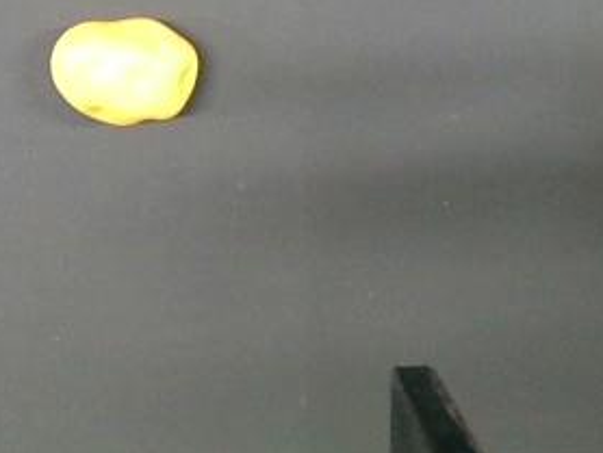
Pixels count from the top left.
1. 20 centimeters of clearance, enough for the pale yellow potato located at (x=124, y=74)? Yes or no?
yes
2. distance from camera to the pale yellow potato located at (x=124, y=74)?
52.0 centimeters
